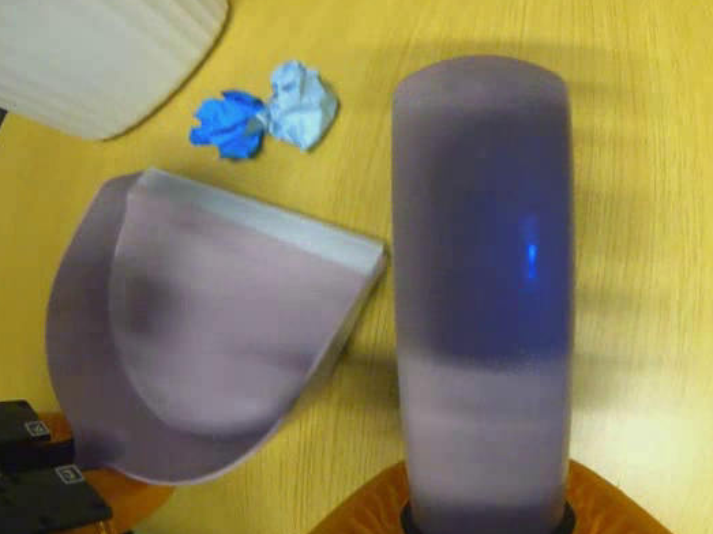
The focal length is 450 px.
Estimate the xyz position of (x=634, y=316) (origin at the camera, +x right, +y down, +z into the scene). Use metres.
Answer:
(0.121, 0.025, 0.163)

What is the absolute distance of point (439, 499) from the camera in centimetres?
8.4

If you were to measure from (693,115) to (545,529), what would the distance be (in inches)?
8.96

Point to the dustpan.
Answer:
(201, 331)

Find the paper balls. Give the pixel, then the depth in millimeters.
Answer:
(233, 126), 226 millimeters

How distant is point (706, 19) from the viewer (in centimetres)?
16.6

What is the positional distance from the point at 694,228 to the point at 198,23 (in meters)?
0.364

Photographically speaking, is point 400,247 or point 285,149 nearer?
point 400,247

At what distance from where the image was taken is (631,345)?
0.161m

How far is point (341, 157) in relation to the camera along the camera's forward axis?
0.753 feet

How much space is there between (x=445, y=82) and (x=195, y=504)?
0.949ft

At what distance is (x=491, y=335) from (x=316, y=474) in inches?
6.82

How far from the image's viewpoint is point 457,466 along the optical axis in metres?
0.081

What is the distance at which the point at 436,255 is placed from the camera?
0.264ft

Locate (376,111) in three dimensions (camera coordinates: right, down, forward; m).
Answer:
(0.007, -0.098, 0.229)

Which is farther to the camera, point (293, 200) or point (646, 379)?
point (293, 200)

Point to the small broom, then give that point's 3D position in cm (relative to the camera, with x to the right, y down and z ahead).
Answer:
[481, 304], at (2.3, 0.8, 7.6)

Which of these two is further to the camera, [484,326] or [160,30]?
[160,30]

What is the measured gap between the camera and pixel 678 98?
0.169 metres

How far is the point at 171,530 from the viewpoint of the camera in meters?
0.237
